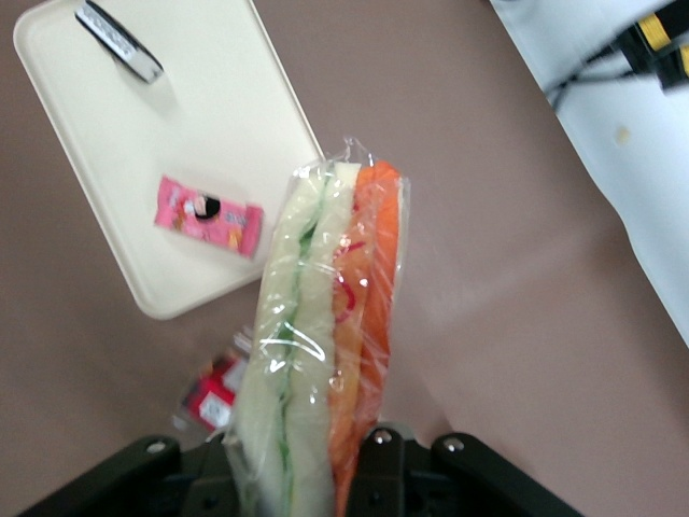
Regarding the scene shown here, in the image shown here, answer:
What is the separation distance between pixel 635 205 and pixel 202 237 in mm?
498

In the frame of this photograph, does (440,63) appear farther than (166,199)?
Yes

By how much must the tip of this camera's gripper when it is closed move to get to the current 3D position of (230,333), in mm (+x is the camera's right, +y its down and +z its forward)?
(-129, 34, 332)

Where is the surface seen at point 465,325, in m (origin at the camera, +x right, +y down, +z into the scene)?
(0.137, 0.079, 0.488)

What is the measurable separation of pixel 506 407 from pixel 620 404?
0.137m

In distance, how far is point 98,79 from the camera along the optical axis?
47.6 centimetres

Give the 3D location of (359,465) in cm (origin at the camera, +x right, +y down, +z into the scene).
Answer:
(0.2, 4.8, 9.5)

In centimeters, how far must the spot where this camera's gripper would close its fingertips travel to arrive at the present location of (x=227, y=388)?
25.8

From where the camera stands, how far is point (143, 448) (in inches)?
4.04

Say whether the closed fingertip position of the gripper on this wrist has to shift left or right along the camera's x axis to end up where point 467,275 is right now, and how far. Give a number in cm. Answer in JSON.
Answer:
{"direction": "right", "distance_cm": 14.8}

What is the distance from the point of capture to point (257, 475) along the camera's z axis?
0.096 meters

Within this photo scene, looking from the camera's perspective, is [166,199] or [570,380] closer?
[166,199]

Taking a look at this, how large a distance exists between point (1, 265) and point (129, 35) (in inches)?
12.06

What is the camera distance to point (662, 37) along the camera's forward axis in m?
0.410

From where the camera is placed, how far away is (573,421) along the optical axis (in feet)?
1.614

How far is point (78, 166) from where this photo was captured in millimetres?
478

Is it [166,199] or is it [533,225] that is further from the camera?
[533,225]

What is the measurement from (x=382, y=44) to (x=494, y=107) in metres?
0.148

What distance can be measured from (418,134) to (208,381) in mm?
346

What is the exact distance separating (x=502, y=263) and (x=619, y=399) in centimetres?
21.7

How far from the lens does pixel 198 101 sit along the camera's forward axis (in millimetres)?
476

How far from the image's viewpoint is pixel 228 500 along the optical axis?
0.256ft

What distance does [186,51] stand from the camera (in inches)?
18.69

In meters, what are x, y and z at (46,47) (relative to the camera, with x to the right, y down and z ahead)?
(-0.349, -0.244, 0.475)

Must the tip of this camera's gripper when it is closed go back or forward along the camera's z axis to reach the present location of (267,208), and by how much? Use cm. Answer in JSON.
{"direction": "forward", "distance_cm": 32.5}
